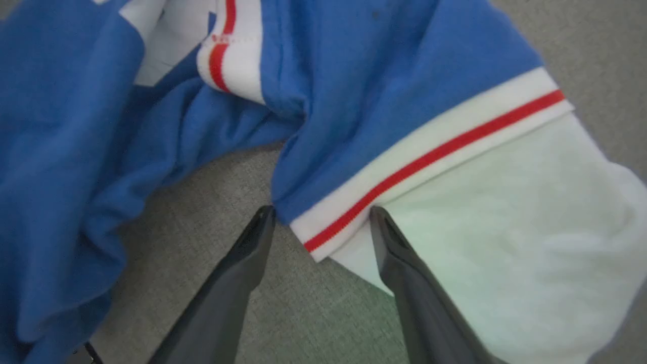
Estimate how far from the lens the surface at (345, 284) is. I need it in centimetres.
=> From the viewpoint of this photo, the surface at (345, 284) is 10.6 cm away.
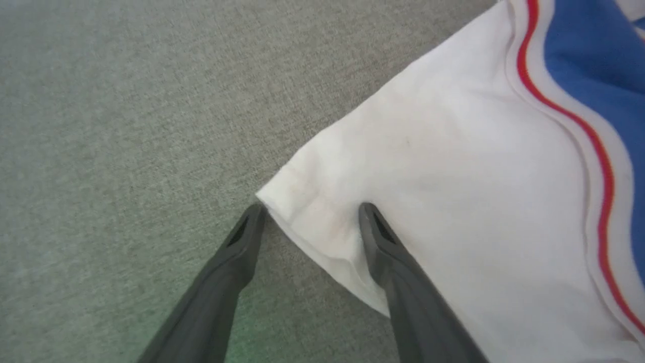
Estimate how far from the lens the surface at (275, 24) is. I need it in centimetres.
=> From the viewpoint of this photo, the surface at (275, 24) is 12.9 cm away.
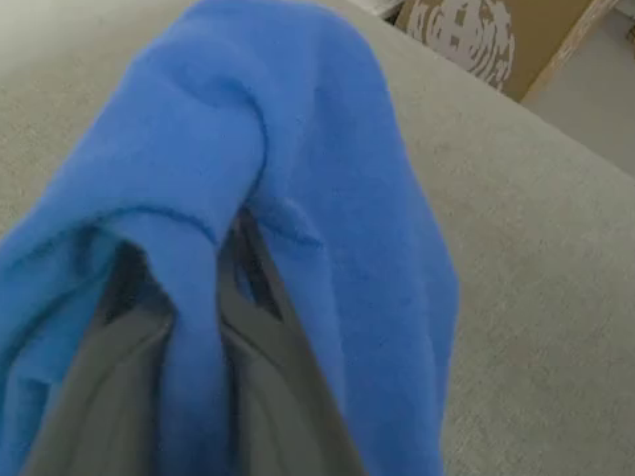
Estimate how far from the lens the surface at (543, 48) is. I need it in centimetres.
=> From the viewpoint of this photo, the surface at (543, 48) is 98.1 cm away.
